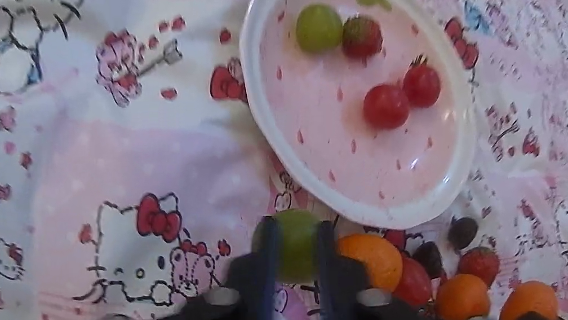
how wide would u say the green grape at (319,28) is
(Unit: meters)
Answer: The green grape at (319,28): about 0.031 m.
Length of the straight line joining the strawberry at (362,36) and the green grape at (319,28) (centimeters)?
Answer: roughly 3.4 cm
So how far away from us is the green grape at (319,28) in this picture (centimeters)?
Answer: Depth: 21.4 cm.
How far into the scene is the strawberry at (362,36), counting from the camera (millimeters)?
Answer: Its depth is about 227 mm.
